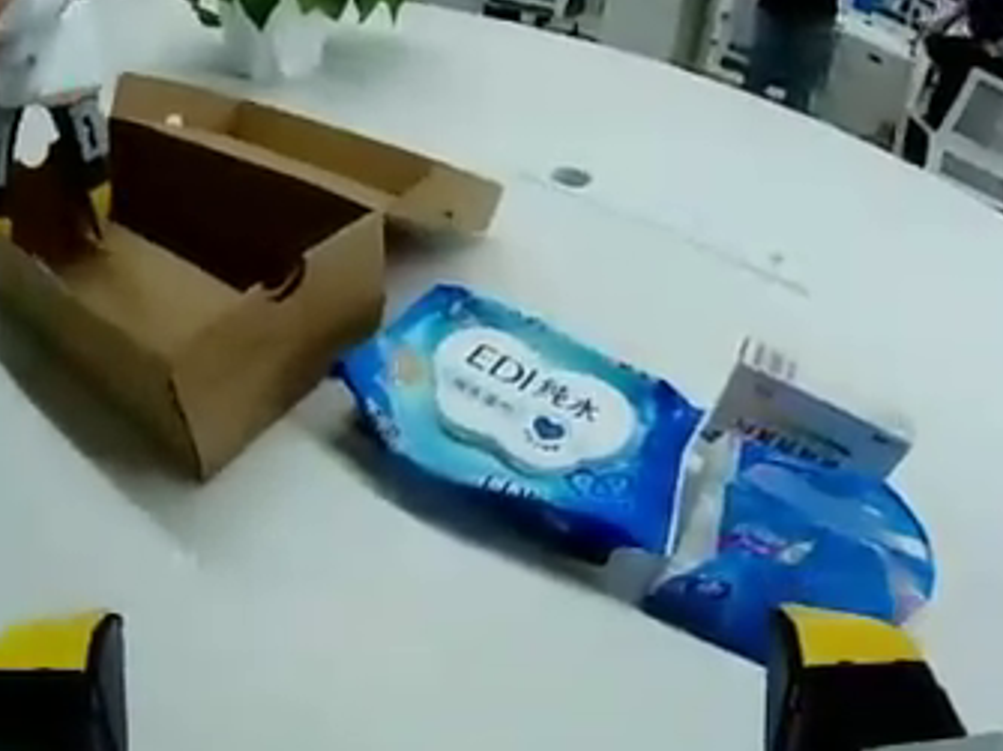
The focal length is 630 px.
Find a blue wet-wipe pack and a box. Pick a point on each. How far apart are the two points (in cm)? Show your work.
Blue wet-wipe pack: pixel (471, 387), depth ~ 32.1 cm
Box: pixel (794, 414), depth ~ 30.5 cm
Offset in the image plane ~ 17.8 cm
Depth offset = 32.1 - 30.5 = 1.6 cm
Total distance = sqrt(offset in the image plane**2 + depth offset**2) = sqrt(17.8**2 + 1.6**2) = 17.9 cm
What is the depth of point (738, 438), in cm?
28.9
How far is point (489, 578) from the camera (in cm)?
27.8
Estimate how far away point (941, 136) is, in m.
1.763
